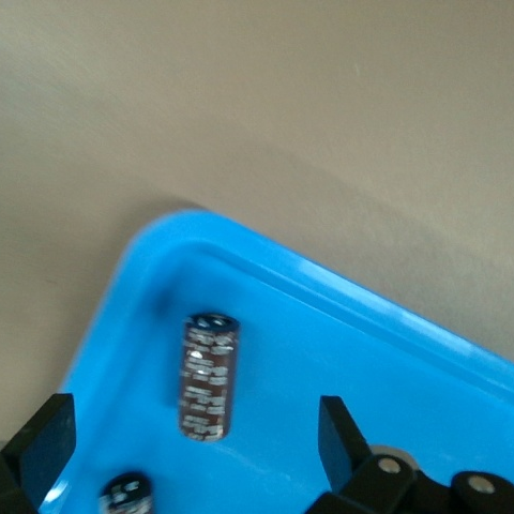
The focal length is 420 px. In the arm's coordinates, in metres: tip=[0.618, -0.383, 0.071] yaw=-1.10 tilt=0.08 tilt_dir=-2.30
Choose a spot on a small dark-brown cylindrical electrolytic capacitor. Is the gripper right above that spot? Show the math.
Small dark-brown cylindrical electrolytic capacitor: at (211, 334)
Where the gripper would land: (199, 372)
Gap right in the picture ≈ 0.006 m
Gap up in the picture ≈ 0.020 m
Picture right, in the arm's axes = (cos(yaw), sin(yaw)) = (cos(-1.10), sin(-1.10)) = (0.454, -0.891)
Picture up, in the arm's axes = (-sin(yaw), cos(yaw)) = (0.891, 0.454)
Move = gap right · picture right + gap up · picture up = 0.006 · (0.454, -0.891) + 0.020 · (0.891, 0.454) = (0.021, 0.004) m
New position = tip + move = (0.618, -0.383) + (0.021, 0.004) = (0.639, -0.379) m
Length of the move = √(0.021² + 0.004²) = 0.021 m
Lined up (within 0.02 m)? 0.021 ≥ 0.02, so no
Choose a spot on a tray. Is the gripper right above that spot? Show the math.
Tray: at (425, 393)
Where the gripper would land: (199, 372)
Gap right in the picture ≈ 0.128 m
Gap up in the picture ≈ -0.028 m
Picture right, in the arm's axes = (cos(yaw), sin(yaw)) = (cos(-1.10), sin(-1.10)) = (0.454, -0.891)
Picture up, in the arm's axes = (-sin(yaw), cos(yaw)) = (0.891, 0.454)
Move = gap right · picture right + gap up · picture up = 0.128 · (0.454, -0.891) + (-0.028) · (0.891, 0.454) = (0.033, -0.127) m
New position = tip + move = (0.618, -0.383) + (0.033, -0.127) = (0.651, -0.510) m
Length of the move = √(0.033² + (-0.127)²) = 0.131 m
Lined up (within 0.02 m)? 0.131 ≥ 0.02, so no
